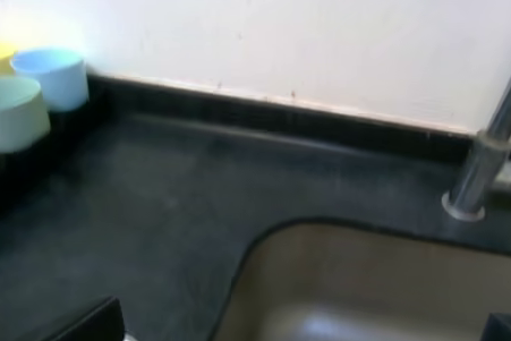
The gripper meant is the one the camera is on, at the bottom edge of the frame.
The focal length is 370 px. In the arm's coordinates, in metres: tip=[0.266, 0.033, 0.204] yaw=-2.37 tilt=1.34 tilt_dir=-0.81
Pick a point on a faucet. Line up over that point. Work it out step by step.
Faucet: pixel (508, 121)
Where the gripper would land: below the picture
Offset right in the picture ≈ 0.192 m
Offset up in the picture ≈ 0.260 m
Picture right, in the arm's axes = (cos(yaw), sin(yaw)) = (cos(-2.37), sin(-2.37)) = (-0.717, -0.697)
Picture up, in the arm's axes = (-sin(yaw), cos(yaw)) = (0.697, -0.717)
Move = offset right × picture right + offset up × picture up = 0.192 × (-0.717, -0.697) + 0.260 × (0.697, -0.717) = (0.044, -0.320) m
Goal = tip + move = (0.266, 0.033) + (0.044, -0.320) = (0.310, -0.287) m
Length of the move = √(0.044² + (-0.320)²) = 0.323 m
Lined up already (within 0.02 m)? 0.323 ≥ 0.02, so no
